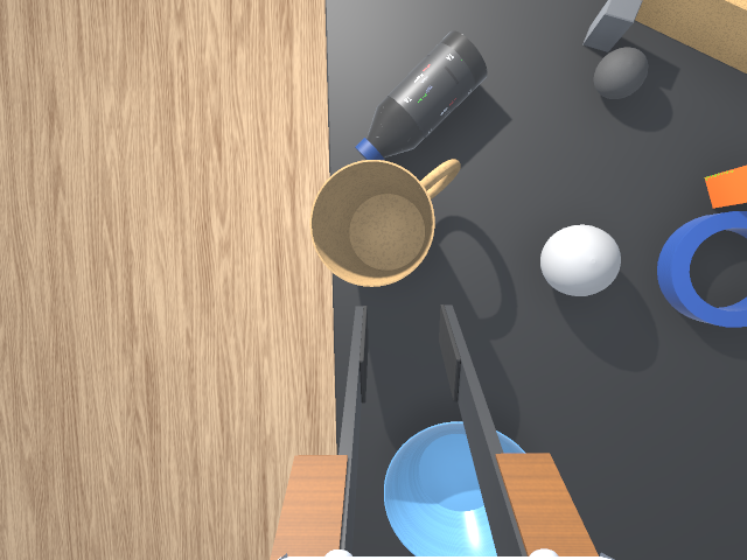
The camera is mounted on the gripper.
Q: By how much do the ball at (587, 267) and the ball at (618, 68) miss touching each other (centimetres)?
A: 12.2
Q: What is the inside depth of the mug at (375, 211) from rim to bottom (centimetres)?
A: 11.0
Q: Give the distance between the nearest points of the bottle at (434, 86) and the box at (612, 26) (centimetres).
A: 10.0
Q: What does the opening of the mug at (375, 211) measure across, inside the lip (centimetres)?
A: 9.7
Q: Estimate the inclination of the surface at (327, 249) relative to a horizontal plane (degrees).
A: 87
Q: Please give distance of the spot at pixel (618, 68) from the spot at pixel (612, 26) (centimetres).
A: 3.8
